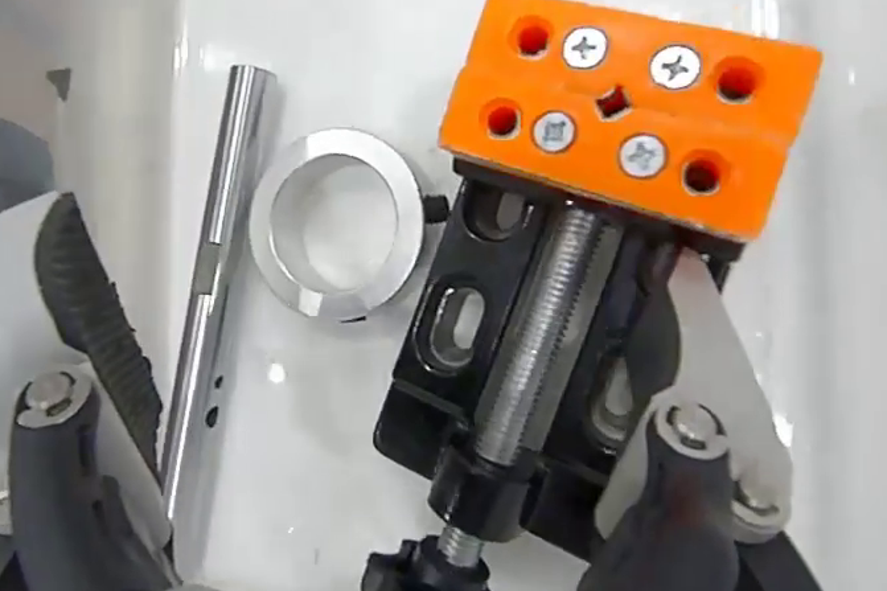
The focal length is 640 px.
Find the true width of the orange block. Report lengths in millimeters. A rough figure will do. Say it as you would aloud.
Thirty-three millimetres.
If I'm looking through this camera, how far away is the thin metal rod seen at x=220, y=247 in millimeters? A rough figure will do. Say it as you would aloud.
One hundred eighty-three millimetres.
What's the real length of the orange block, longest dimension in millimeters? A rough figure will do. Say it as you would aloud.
Fifty-seven millimetres.
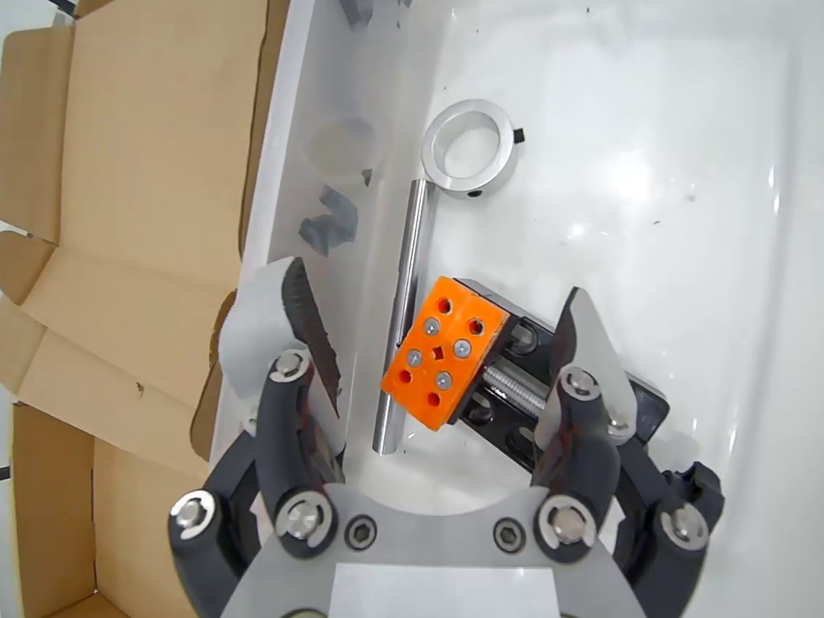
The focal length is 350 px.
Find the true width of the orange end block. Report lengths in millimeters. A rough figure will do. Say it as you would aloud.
Thirty-four millimetres.
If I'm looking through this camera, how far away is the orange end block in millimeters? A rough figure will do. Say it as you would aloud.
One hundred fifty millimetres.
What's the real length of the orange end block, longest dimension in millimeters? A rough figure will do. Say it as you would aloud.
Fifty-nine millimetres.
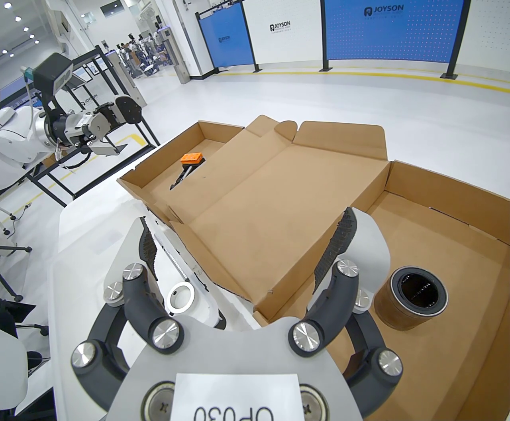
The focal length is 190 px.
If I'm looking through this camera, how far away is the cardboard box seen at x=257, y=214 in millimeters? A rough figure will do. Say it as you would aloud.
Three hundred twenty-six millimetres.
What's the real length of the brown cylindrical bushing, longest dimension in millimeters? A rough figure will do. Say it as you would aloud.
Seventy-six millimetres.
